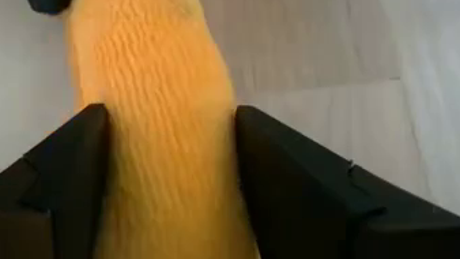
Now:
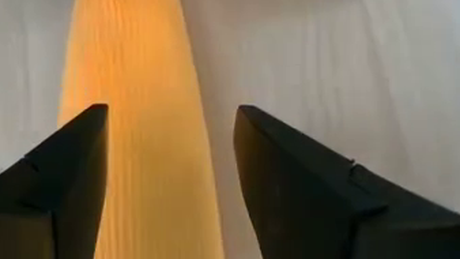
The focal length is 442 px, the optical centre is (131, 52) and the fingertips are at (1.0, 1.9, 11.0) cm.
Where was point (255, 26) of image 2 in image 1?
[269, 89]
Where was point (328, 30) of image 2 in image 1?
[359, 105]
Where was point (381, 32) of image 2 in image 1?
[422, 111]
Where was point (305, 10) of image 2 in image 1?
[331, 79]
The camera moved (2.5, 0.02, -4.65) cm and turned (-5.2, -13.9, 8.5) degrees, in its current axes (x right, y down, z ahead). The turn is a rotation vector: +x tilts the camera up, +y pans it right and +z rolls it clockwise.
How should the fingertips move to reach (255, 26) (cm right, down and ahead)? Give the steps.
Match in image 1: (269, 89)
Lens distortion: small
Without the rotation = (269, 89) rotated by (5.2, 13.9, -8.5) degrees = (400, 19)
Shift in x = 400 - 255 = 145 px
Pixels from centre = 400 - 131 = 269 px
Depth = (focal length · move right - pixels from centre · move ahead) / shift = (442 · 2.5 - 269 · (-4.65)) / 145 = (1105 - (-1250.85)) / 145 = 2355.85 / 145 = 16.2 cm
Right of the camera = (x - centre x) · depth / focal length = (255 - 131) · 16.2 / 442 = 4.5 cm
Down from the camera = (y - centre y) · depth / focal length = (26 - 52) · 16.2 / 442 = -1.0 cm
From the fingertips = (right, down, depth) - fingertips = (4.5, -1.0, 16.2) - (1.0, 1.9, 11.0) = (3.5, -2.9, 5.2) cm
Between the fingers? no
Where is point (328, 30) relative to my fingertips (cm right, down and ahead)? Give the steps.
Match in image 1: (359, 105)
Lens distortion: small
Without the rotation = (359, 105) rotated by (5.2, 13.9, -8.5) degrees = (520, 21)
Shift in x = 520 - 328 = 192 px
Pixels from centre = 520 - 131 = 389 px
Depth = (focal length · move right - pixels from centre · move ahead) / shift = (442 · 2.5 - 389 · (-4.65)) / 192 = (1105 - (-1808.85)) / 192 = 2913.85 / 192 = 15.2 cm
Right of the camera = (x - centre x) · depth / focal length = (328 - 131) · 15.2 / 442 = 6.8 cm
Down from the camera = (y - centre y) · depth / focal length = (30 - 52) · 15.2 / 442 = -0.8 cm
From the fingertips = (right, down, depth) - fingertips = (6.8, -0.8, 15.2) - (1.0, 1.9, 11.0) = (5.8, -2.7, 4.2) cm
Between the fingers? no
